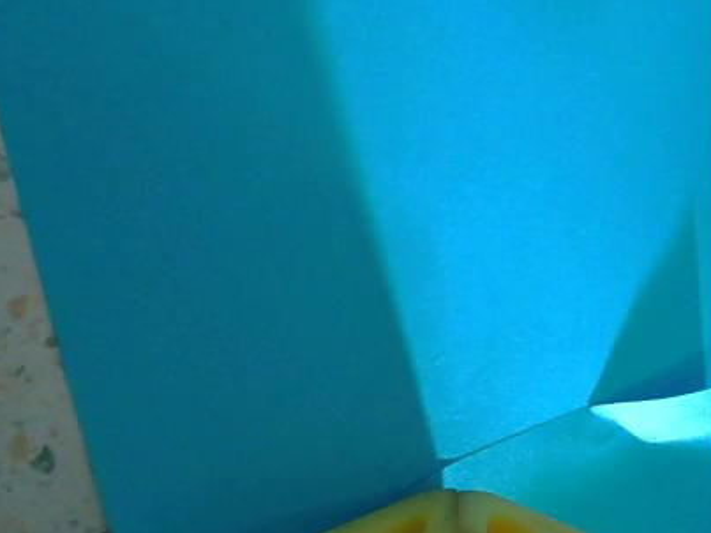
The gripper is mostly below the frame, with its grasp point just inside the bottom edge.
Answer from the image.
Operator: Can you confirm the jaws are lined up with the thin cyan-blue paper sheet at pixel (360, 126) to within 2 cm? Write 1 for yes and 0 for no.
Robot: 0
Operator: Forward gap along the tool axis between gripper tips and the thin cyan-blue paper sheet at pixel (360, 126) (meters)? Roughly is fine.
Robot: approximately 0.01 m
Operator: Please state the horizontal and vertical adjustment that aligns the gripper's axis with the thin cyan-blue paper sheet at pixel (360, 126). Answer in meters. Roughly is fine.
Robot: left: 0.01 m and up: 0.05 m
